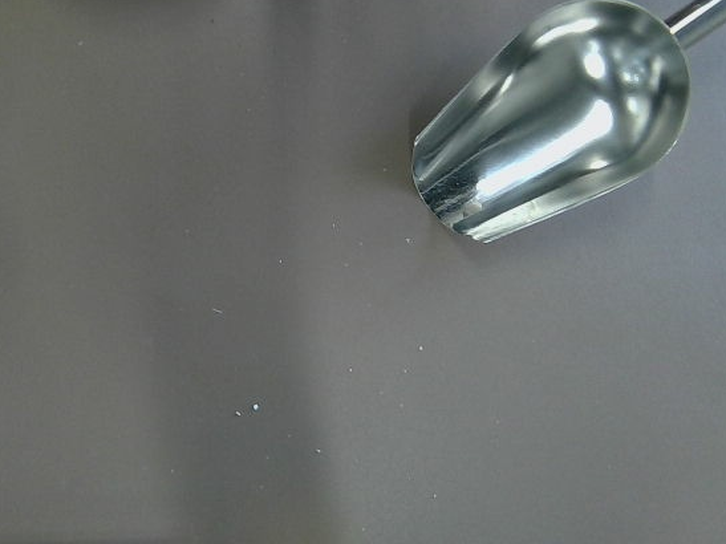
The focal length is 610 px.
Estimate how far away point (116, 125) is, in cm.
35.8
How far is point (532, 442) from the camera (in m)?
0.357
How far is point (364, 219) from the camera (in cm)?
35.6
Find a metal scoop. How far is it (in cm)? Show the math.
Pixel: (580, 105)
Endpoints: (548, 12), (666, 151)
Apparent size = √((666 − 548)² + (151 − 12)²) = 182 px
True size ≈ 9.5 cm
Depth = focal length × true size ÷ apparent size = 610 × 9.5 ÷ 182 = 31.8 cm
